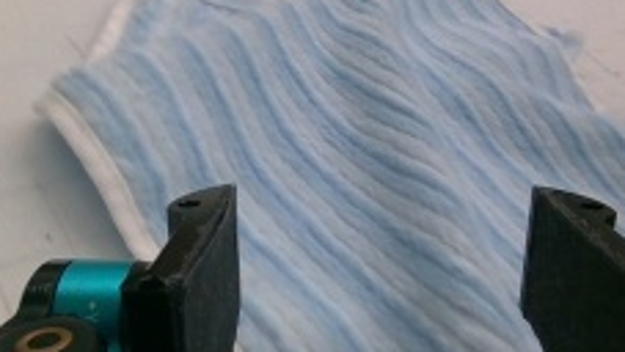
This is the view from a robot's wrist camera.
> Estimate how far from the lens point (x=114, y=279) is. I need it in inches.
It's about 3.0 inches away.
> Calculate the distance from point (x=356, y=345) to the towel at (x=403, y=191). I need it in inches.
Just about 2.4 inches.
> What distance separates point (x=546, y=235) from point (x=251, y=59), in inches?
~6.1 inches
